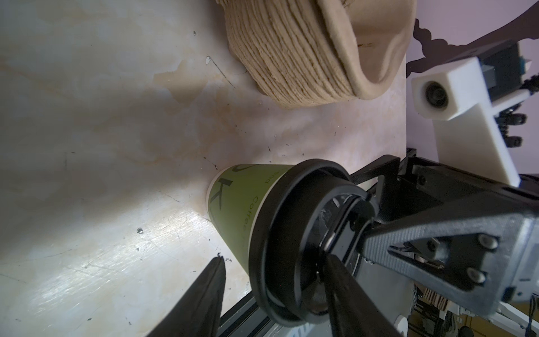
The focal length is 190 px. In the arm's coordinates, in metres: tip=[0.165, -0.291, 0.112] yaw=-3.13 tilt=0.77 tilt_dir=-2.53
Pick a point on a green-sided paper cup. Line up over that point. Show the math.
Green-sided paper cup: pixel (242, 185)
Where the gripper would land: (270, 269)
Offset right in the picture: about 0.008 m (measured in the arm's xy plane; from this camera angle, the point appears left of the landing spot)
Offset up in the picture: about 0.033 m
Picture right, in the arm's axes = (cos(yaw), sin(yaw)) = (cos(-3.13), sin(-3.13)) = (-1.000, -0.012)
Picture up, in the arm's axes = (-sin(yaw), cos(yaw)) = (0.012, -1.000)
Move = offset right * picture right + offset up * picture up = 0.008 * (-1.000, -0.012) + 0.033 * (0.012, -1.000) = (-0.008, -0.033) m
New position = tip + move = (0.165, -0.291) + (-0.008, -0.033) = (0.157, -0.324) m
Distance to move = sqrt((-0.008)^2 + (-0.033)^2) = 0.034 m
Already lined up (within 0.02 m)? 0.034 >= 0.02, so no
